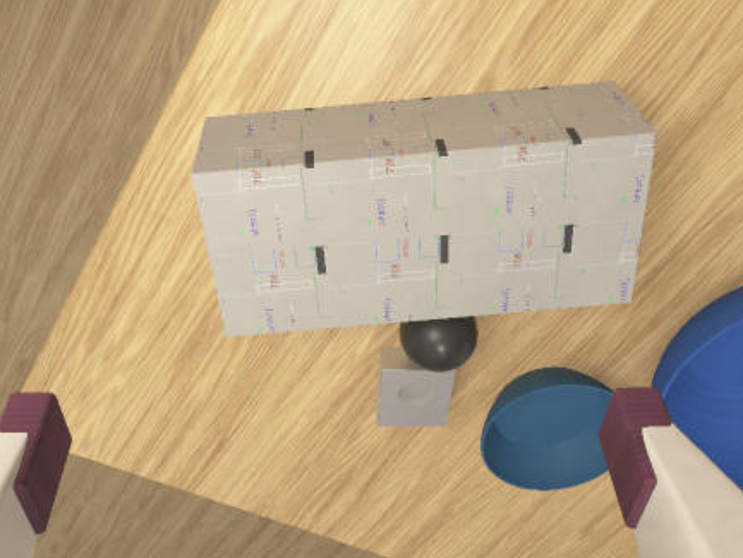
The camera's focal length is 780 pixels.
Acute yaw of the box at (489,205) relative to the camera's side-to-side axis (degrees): 3°
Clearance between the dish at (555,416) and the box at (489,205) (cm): 10.5 cm
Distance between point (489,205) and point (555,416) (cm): 27.7 cm
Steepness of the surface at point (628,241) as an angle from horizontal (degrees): 0°
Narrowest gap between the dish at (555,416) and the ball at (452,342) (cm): 5.8 cm
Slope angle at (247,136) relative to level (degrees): 90°
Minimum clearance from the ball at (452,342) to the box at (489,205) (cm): 2.3 cm
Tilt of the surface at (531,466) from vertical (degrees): 27°
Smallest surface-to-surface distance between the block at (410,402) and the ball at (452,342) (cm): 1.2 cm
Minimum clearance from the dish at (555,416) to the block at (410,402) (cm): 2.8 cm
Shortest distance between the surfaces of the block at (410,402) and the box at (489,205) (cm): 8.6 cm
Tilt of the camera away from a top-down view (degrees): 38°
